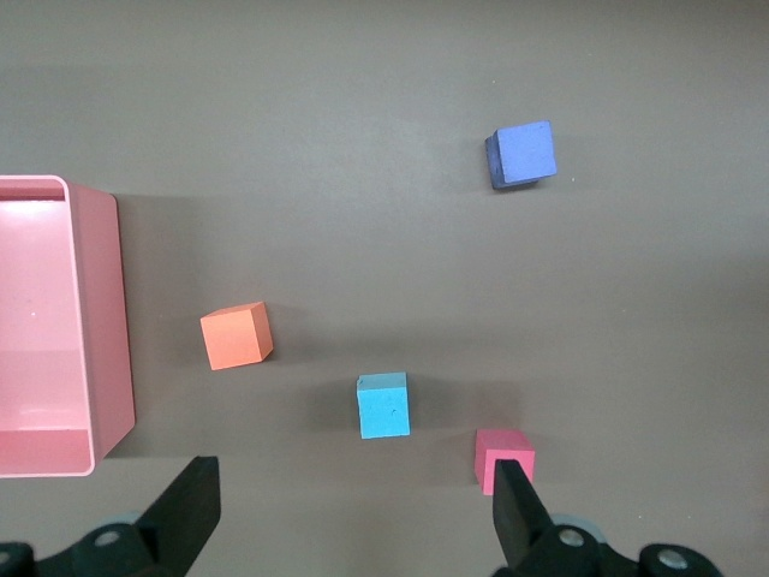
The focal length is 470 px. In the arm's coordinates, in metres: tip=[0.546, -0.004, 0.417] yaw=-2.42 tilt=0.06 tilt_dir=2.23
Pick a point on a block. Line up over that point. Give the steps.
Block: at (236, 331)
Spot straight below the gripper: (381, 291)
Error right in the image ≈ -0.165 m
Error up in the image ≈ -0.032 m
Image right, in the arm's axes = (cos(yaw), sin(yaw)) = (cos(-2.42), sin(-2.42)) = (-0.751, -0.661)
Image up, in the arm's axes = (-sin(yaw), cos(yaw)) = (0.661, -0.751)
Move = error right × image right + error up × image up = -0.165 × (-0.751, -0.661) + (-0.032) × (0.661, -0.751) = (0.103, 0.133) m
Target = tip + move = (0.546, -0.004) + (0.103, 0.133) = (0.649, 0.129) m
Distance to move = √(0.103² + 0.133²) = 0.168 m
Lined up before moving (within 0.02 m)? 0.168 ≥ 0.02, so no
